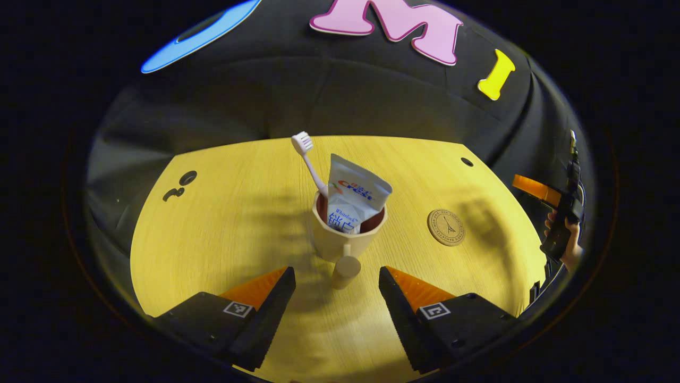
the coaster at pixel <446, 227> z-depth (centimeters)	28.5
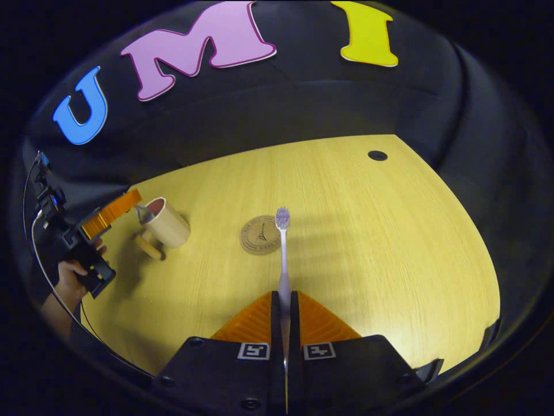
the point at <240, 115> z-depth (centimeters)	43.9
